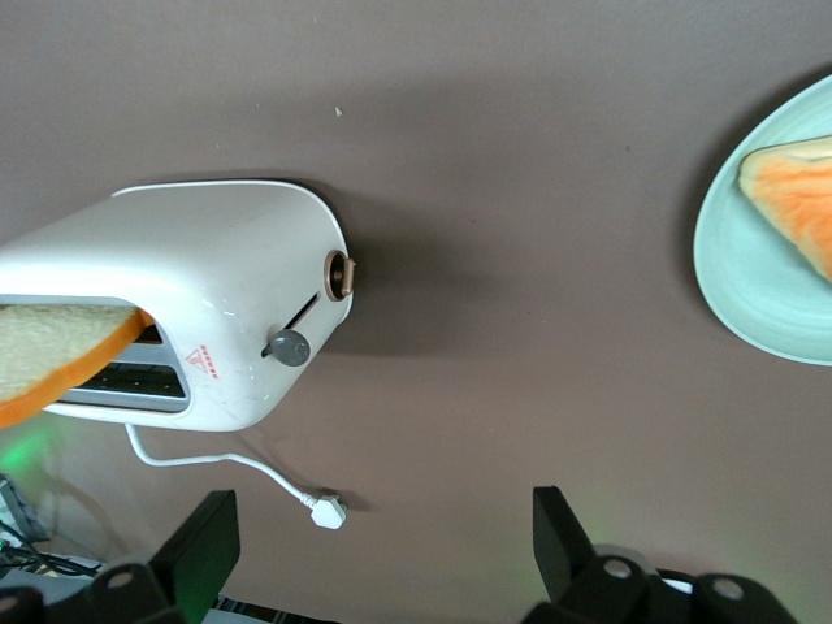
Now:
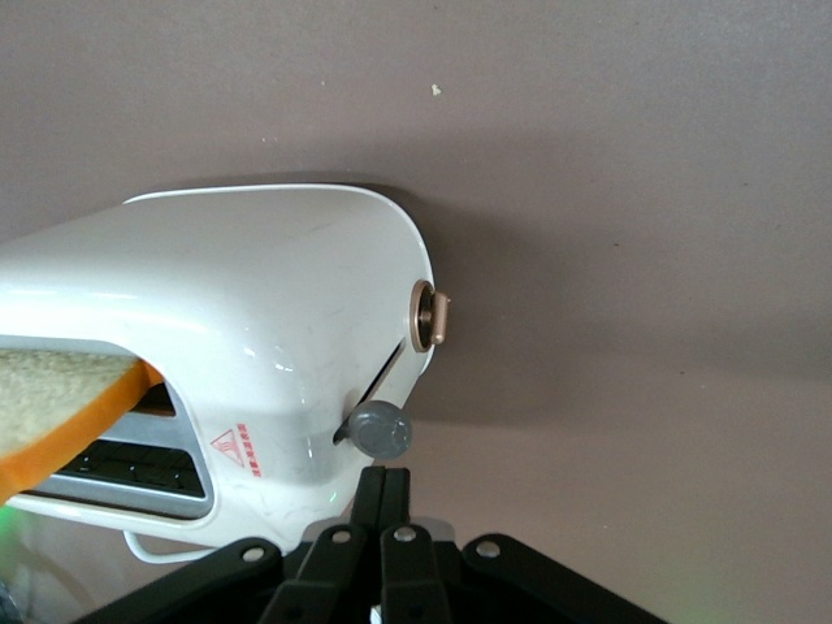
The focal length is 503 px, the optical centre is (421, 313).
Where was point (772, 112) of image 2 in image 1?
[563, 130]
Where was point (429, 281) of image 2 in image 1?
[341, 250]
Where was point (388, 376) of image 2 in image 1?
[305, 317]
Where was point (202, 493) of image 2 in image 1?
[183, 394]
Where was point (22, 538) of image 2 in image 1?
[46, 468]
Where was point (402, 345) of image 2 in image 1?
[317, 296]
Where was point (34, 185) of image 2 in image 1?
[39, 178]
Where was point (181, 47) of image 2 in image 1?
[150, 76]
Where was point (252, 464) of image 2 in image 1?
[212, 371]
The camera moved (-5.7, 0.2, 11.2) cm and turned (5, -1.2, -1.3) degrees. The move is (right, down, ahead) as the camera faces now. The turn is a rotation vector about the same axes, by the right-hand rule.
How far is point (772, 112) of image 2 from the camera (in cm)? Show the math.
Same point in image 1: (563, 130)
Lens distortion: small
With the camera's turn undone = (563, 130) rotated by (-5, 1.2, 1.3) degrees = (574, 181)
Shift in x = 574 − 772 = -198 px
Pixels from centre = 574 − 421 = 153 px
Depth = (focal length × move right − pixels from centre × move ahead) ÷ shift = (503 × (-5.7) − 153 × 11.2) ÷ (-198) = (-2867.1 − 1713.6) ÷ (-198) = -4580.7 ÷ (-198) = 23.1 cm
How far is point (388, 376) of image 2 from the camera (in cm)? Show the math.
Same point in image 1: (305, 317)
Lens distortion: small
With the camera's turn undone = (305, 317) rotated by (-5, 1.2, 1.3) degrees = (315, 358)
Shift in x = 315 − 388 = -73 px
Pixels from centre = 315 − 421 = -106 px
Depth = (focal length × move right − pixels from centre × move ahead) ÷ shift = (503 × (-5.7) − (-106) × 11.2) ÷ (-73) = (-2867.1 − (-1187.2)) ÷ (-73) = -1679.9 ÷ (-73) = 23.0 cm
